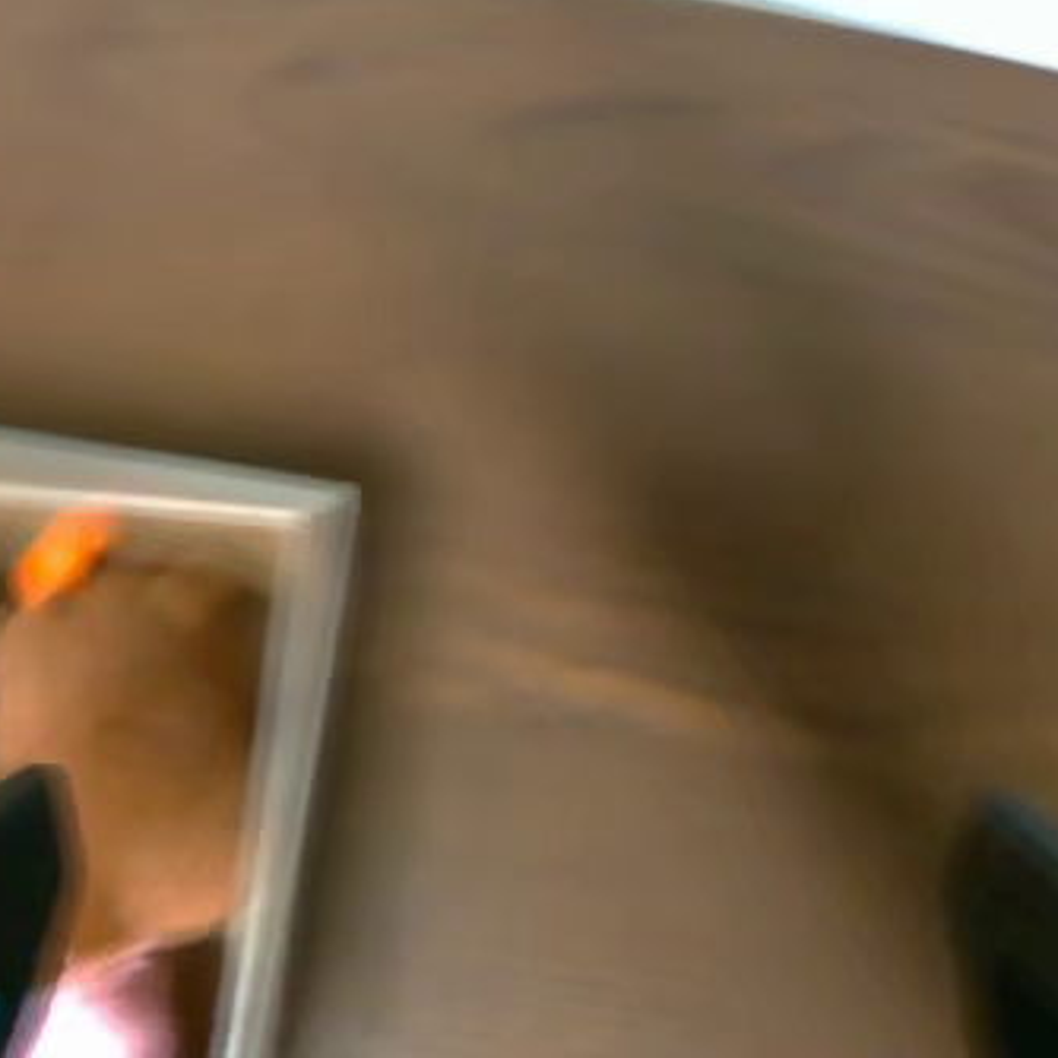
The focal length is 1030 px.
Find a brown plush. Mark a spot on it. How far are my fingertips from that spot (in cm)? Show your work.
Where the fingertips would meet: pixel (501, 861), depth ≈ 9.5 cm
Brown plush: pixel (109, 679), depth ≈ 28.4 cm
Forward = object depth - fingertip depth = 28.4 - 9.5 = 18.9 cm
Right of the fingertips ≈ -10.9 cm
Down from the fingertips ≈ 2.0 cm
Straight-line distance = √(forward² + right² + down²) = √(18.9² + (-10.9)² + 2.0²) = 21.9 cm
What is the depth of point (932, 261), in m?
0.451
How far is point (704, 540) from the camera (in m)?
0.398
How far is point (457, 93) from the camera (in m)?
0.463
